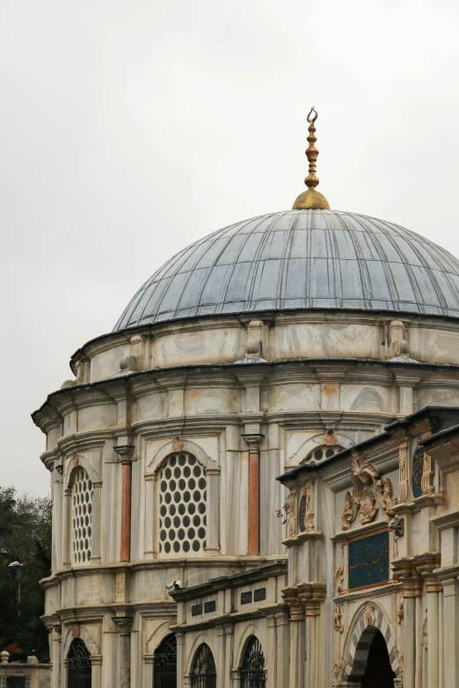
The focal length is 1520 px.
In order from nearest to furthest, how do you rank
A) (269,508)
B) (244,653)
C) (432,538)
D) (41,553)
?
(432,538) < (244,653) < (269,508) < (41,553)

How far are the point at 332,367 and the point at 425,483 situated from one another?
587 inches

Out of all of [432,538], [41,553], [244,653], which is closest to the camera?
[432,538]

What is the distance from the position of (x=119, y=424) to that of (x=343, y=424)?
233 inches

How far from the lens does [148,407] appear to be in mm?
38250

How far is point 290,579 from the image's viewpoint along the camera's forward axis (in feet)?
89.1

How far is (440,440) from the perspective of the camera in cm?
2069

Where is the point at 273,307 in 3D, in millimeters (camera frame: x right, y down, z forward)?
(1125, -936, 38562)

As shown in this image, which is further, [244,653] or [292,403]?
[292,403]

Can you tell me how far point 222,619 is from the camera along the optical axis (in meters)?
30.8

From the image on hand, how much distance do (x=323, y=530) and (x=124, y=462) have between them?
12875 mm

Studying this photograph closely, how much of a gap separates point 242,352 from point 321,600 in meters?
12.3

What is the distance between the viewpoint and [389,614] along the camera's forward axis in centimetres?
2339

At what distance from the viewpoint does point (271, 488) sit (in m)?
36.4

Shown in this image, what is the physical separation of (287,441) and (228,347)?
2935 mm

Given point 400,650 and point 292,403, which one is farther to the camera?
point 292,403

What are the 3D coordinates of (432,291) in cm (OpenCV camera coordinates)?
(528, -137, 3966)

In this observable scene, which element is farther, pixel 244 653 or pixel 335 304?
pixel 335 304

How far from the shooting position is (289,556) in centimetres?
2753

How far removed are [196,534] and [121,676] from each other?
13.7 feet

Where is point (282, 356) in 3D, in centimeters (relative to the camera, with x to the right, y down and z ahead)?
(131, 30, 3738)

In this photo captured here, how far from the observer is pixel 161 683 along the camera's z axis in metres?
37.1

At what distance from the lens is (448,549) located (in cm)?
2091
